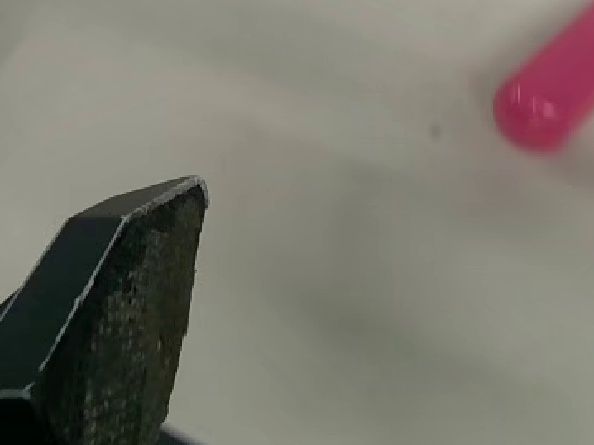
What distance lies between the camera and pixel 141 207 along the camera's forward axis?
80mm

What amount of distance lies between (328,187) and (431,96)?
0.128ft

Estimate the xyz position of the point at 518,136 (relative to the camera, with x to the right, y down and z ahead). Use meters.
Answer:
(0.056, -0.022, 0.159)

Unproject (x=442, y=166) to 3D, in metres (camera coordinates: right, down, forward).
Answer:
(0.037, -0.014, 0.163)

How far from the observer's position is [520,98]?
0.16 metres

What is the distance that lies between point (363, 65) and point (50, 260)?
0.13 m

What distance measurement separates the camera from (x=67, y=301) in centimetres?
6.4

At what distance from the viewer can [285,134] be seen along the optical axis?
17.3 cm

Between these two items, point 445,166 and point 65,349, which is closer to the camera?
point 65,349

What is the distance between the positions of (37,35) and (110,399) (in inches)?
6.18

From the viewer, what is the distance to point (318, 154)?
6.66 inches

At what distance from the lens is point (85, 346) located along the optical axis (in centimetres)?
6.5

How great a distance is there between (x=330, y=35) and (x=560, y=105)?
0.228ft

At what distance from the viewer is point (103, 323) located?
68mm

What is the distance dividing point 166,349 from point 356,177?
0.291 feet

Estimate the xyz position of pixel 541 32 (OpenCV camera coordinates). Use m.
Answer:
(0.070, -0.054, 0.176)

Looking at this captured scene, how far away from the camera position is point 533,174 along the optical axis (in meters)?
0.16

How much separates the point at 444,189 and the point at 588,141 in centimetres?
4.0

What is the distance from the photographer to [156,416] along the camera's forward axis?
0.269 feet
